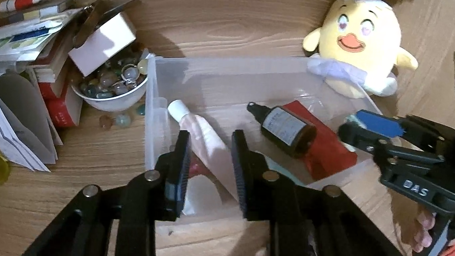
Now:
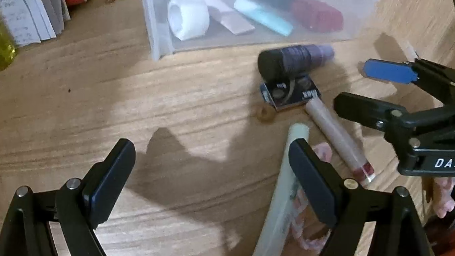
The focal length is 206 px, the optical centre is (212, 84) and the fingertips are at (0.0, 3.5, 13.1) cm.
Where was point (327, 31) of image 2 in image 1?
[339, 170]
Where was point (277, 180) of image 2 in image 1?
out of view
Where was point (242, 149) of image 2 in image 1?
out of view
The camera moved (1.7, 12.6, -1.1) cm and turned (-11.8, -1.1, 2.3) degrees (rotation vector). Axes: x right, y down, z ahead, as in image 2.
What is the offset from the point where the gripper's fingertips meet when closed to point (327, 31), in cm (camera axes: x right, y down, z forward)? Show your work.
Same point in image 1: (339, 170)
Lens distortion: too large to triangulate
Depth: about 20.5 cm
Right of the camera: about 13.3 cm
Down from the camera: about -6.2 cm
From the fingertips = (right, down, depth) - fingertips = (13.3, -6.2, 20.5) - (0.0, 3.5, 13.1) = (13.3, -9.7, 7.4) cm
If I closed now, would that point be between the fingertips? no
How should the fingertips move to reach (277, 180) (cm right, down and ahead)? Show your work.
Same point in image 1: out of view, so can't triangulate
Depth: about 11.5 cm
Right of the camera: about 4.1 cm
Down from the camera: about 6.0 cm
From the fingertips = (right, down, depth) - fingertips = (4.1, 6.0, 11.5) - (0.0, 3.5, 13.1) = (4.1, 2.5, -1.6) cm
If I closed now, would that point be between the fingertips? no
